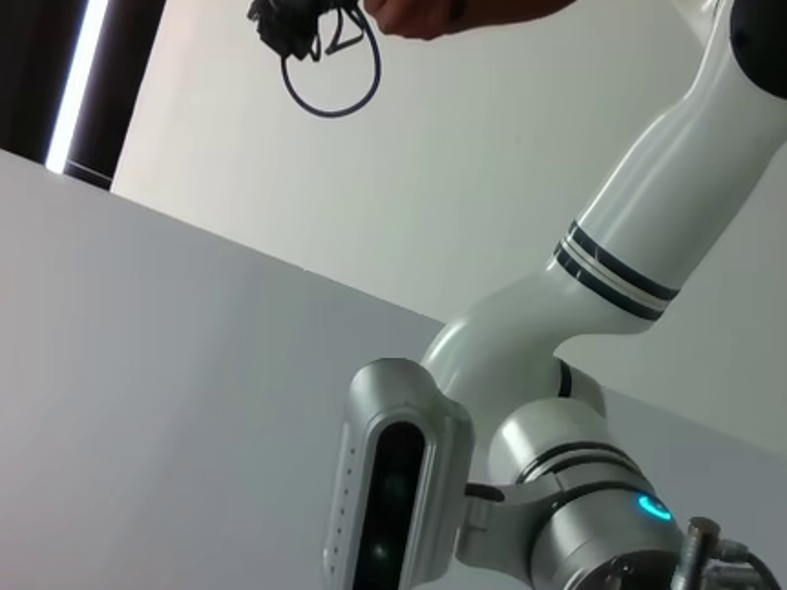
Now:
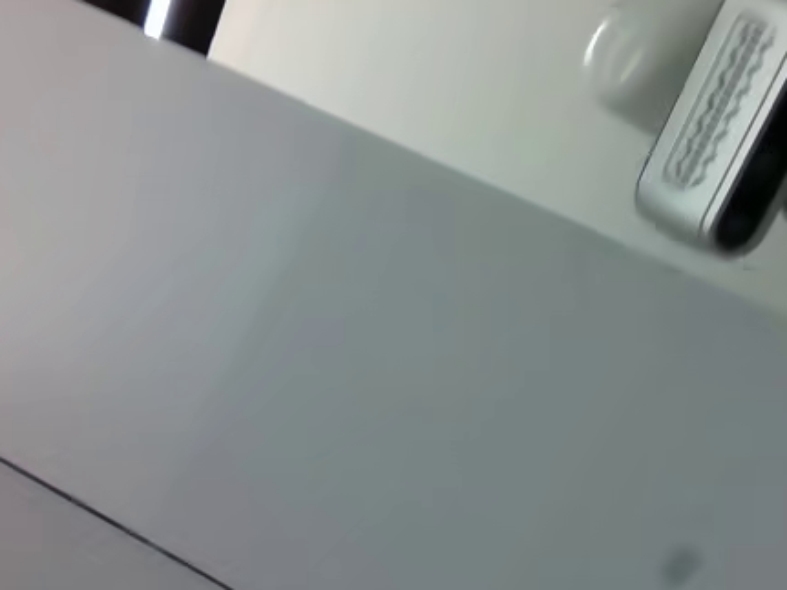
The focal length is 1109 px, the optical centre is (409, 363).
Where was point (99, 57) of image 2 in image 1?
[0, 198]
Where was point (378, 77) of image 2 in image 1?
[286, 190]
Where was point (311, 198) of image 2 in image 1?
[217, 326]
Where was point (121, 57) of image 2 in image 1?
[23, 197]
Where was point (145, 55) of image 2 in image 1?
[46, 195]
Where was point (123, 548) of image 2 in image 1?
out of view
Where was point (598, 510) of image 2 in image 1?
out of view
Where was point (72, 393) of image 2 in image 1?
out of view
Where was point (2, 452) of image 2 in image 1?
out of view
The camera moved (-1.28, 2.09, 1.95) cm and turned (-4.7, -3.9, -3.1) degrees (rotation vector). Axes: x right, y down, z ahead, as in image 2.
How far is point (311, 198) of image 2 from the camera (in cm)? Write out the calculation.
Match in image 1: (217, 326)
Lens distortion: small
With the camera's turn undone = (217, 326) rotated by (4.7, 3.9, 3.1) degrees = (298, 227)
Parallax in y = 227 - 198 = 29 px
Pixels from centre = 227 - 363 = -136 px
Depth = (focal length × move down - pixels from centre × move ahead) / parallax = (1109 × 2.09 - (-136) × 1.95) / 29 = (2317.81 - (-265.2)) / 29 = 2583.01 / 29 = 89.1 cm
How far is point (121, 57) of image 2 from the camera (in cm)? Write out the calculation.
Match in image 1: (23, 197)
Lens distortion: small
With the camera's turn undone = (23, 197) rotated by (4.7, 3.9, 3.1) degrees = (112, 88)
Parallax in y = 88 - 57 = 31 px
Pixels from centre = 88 - 363 = -275 px
Depth = (focal length × move down - pixels from centre × move ahead) / parallax = (1109 × 2.09 - (-275) × 1.95) / 31 = (2317.81 - (-536.25)) / 31 = 2854.06 / 31 = 92.1 cm
